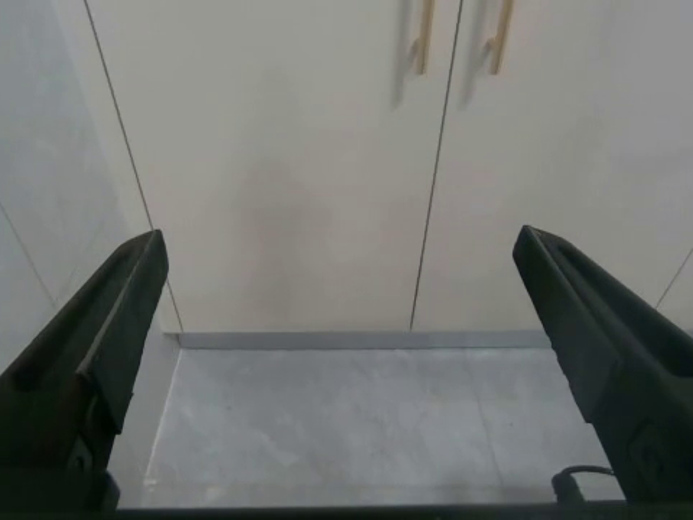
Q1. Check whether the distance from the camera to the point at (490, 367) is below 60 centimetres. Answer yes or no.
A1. No.

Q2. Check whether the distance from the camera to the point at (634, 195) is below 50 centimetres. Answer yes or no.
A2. No.

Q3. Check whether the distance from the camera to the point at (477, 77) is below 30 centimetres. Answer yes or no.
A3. No.

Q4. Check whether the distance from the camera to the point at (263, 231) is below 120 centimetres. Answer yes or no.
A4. Yes.

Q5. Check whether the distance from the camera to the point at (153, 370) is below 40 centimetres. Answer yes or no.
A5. No.

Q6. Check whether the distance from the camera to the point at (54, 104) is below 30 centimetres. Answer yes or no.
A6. No.

